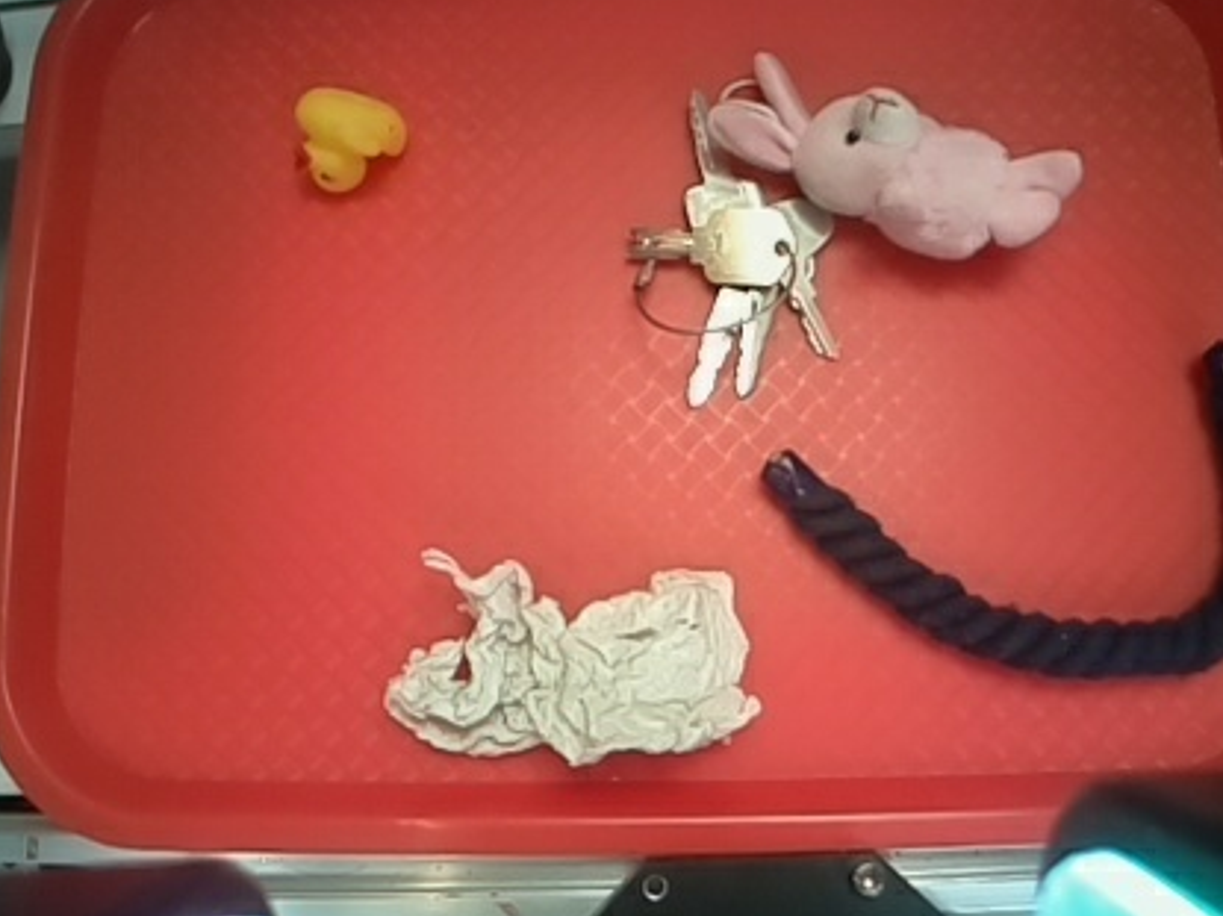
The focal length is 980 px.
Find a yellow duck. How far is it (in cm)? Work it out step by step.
Location: (346, 131)
Edges: (305, 139), (405, 139)
Span in pixels = 405 − 305 = 100 px
True span ≈ 3.0 cm
Distance from the camera = focal length × true span / span in pixels = 980 × 3.0 / 100 = 29.4 cm
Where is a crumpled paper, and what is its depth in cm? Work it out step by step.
Location: (579, 673)
Edges: (411, 652), (740, 676)
Span in pixels = √((740 − 411)² + (676 − 652)²) = 330 px
True span ≈ 9.4 cm
Distance from the camera = focal length × true span / span in pixels = 980 × 9.4 / 330 = 27.9 cm
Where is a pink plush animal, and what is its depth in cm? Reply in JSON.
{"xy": [909, 175], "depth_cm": 27.2}
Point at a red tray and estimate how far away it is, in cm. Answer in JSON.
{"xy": [175, 575], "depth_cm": 28.7}
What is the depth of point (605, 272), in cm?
29.9
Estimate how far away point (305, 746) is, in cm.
27.9
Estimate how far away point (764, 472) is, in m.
0.284
